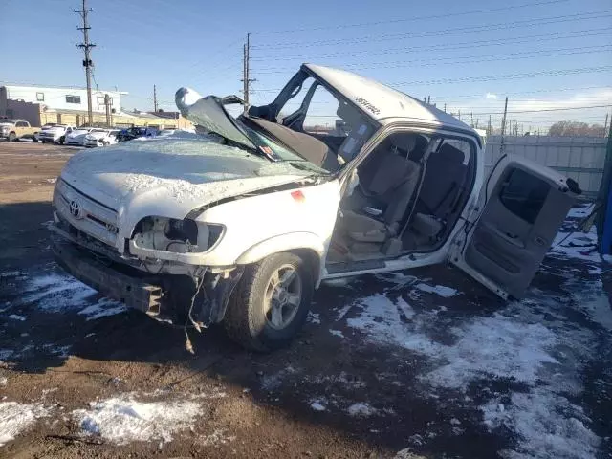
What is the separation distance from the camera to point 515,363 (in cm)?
395

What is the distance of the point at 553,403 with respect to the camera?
11.1 feet

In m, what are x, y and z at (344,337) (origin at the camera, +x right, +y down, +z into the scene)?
(0.33, 0.93, 4.22)

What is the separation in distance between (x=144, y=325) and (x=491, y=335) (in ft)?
10.2

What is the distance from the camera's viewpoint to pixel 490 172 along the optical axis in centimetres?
543

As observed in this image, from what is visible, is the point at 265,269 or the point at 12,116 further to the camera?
the point at 12,116

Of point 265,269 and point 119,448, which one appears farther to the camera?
point 265,269

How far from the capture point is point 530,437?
299 cm

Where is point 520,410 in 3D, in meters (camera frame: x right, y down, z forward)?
(1.44, 1.22, 3.28)

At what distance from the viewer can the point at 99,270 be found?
11.0ft

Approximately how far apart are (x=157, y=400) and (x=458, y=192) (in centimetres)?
405

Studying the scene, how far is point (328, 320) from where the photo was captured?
454 centimetres

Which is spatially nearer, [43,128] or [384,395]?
[384,395]

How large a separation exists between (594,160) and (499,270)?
964 centimetres

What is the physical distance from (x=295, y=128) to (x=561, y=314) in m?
3.46

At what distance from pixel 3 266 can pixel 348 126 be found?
162 inches

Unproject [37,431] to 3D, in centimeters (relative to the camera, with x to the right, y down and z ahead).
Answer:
(-150, 113, 272)

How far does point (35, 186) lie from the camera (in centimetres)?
1152

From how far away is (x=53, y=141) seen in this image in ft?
109

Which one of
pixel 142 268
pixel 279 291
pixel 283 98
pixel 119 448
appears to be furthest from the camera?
pixel 283 98

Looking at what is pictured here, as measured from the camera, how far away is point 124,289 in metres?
3.17

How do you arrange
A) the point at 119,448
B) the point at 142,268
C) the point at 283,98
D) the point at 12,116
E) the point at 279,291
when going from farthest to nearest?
the point at 12,116 → the point at 283,98 → the point at 279,291 → the point at 142,268 → the point at 119,448

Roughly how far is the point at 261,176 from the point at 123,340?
1.70 metres
